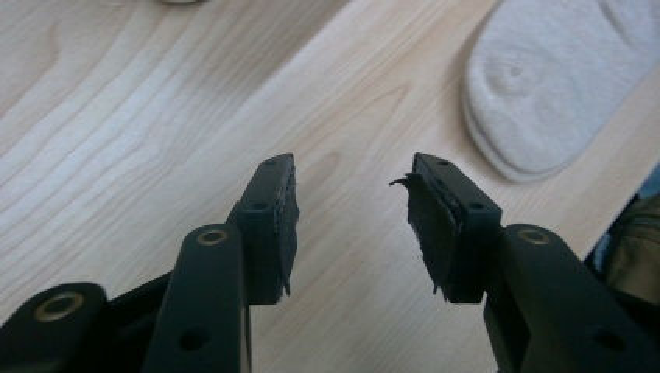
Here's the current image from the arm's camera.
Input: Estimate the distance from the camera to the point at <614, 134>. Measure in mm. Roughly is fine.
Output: The range from the camera to the point at <614, 134> is 176 mm.
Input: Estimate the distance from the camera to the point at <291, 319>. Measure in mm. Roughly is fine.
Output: The range from the camera to the point at <291, 319> is 152 mm.
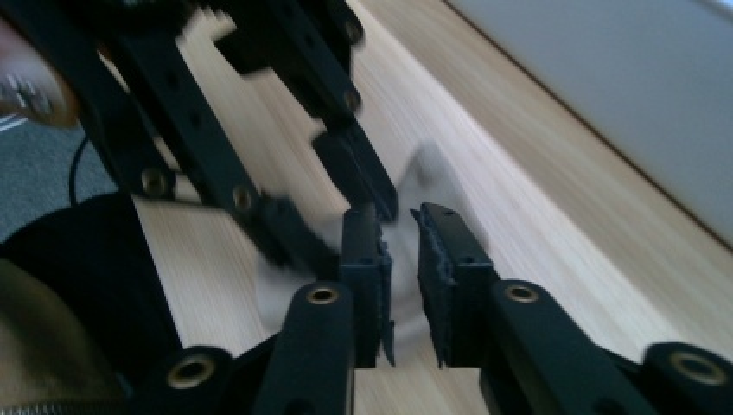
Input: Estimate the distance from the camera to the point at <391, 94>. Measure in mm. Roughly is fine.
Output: The range from the camera to the point at <391, 94> is 213 mm.
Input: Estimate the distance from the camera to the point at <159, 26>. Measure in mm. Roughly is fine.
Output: The range from the camera to the point at <159, 26> is 77 mm.
